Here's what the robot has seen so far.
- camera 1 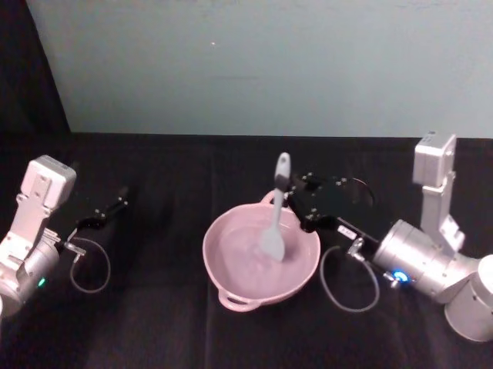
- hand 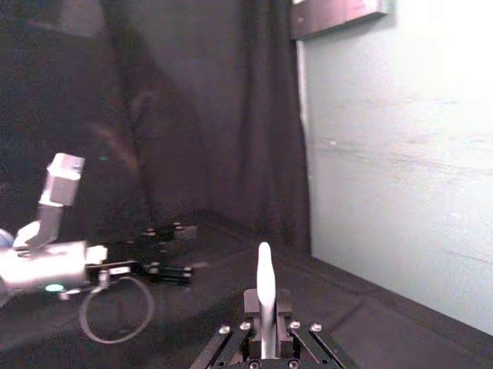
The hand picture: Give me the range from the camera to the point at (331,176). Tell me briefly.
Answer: Roughly 90.3 centimetres from the viewpoint.
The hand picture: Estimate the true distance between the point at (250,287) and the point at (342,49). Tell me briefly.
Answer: Estimated: 64.1 centimetres.
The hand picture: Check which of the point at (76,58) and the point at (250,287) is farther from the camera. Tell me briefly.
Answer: The point at (76,58) lies farther out.
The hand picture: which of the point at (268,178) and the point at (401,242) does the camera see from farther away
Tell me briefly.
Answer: The point at (268,178) sits farther back.
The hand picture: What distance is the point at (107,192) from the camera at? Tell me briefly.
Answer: Roughly 81.4 centimetres.
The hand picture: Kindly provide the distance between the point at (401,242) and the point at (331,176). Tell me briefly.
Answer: About 26.1 centimetres, straight-line.
